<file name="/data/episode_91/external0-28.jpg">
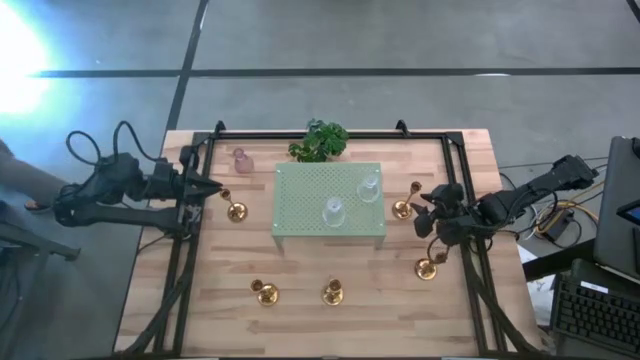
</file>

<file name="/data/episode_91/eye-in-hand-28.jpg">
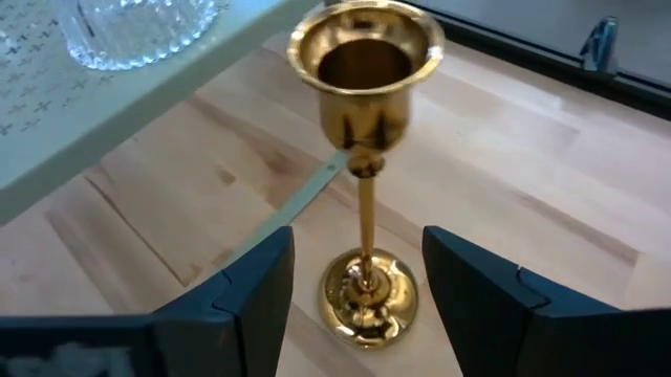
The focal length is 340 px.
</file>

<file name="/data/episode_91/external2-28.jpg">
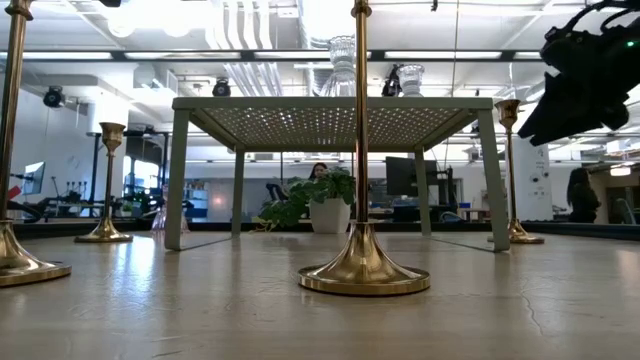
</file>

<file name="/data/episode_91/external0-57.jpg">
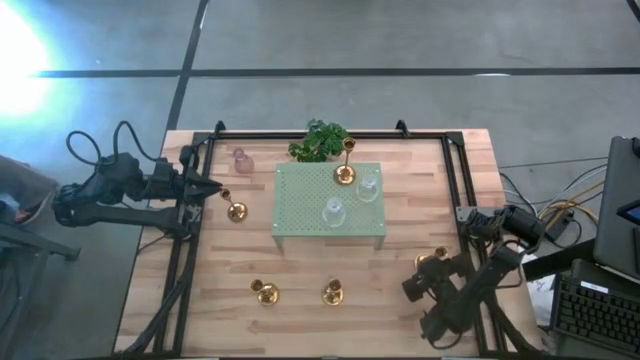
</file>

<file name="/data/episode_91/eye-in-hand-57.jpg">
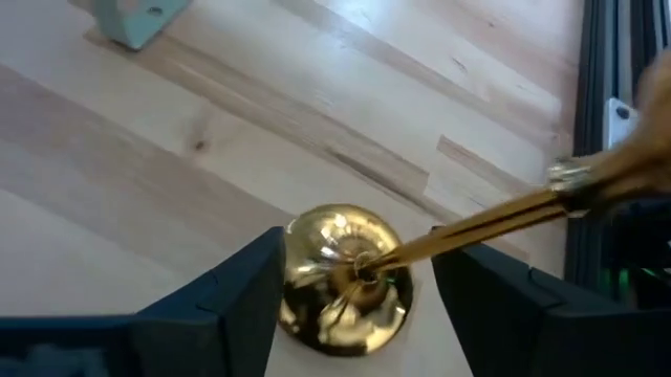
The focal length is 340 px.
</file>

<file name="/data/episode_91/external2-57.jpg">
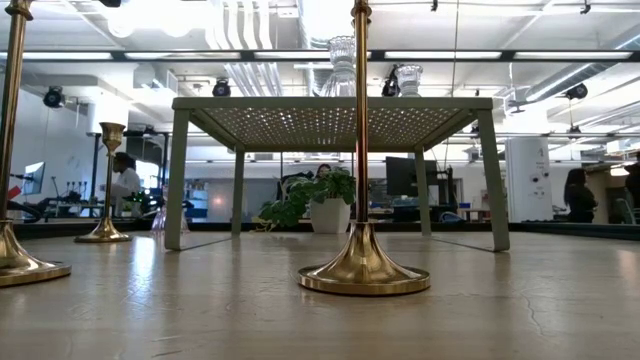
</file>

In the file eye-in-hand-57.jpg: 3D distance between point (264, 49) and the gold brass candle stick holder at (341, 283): 13 cm
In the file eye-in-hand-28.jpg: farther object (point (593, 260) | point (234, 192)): point (234, 192)
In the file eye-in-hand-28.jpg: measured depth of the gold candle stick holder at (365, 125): 8 cm
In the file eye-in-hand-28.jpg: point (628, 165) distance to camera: 27 cm
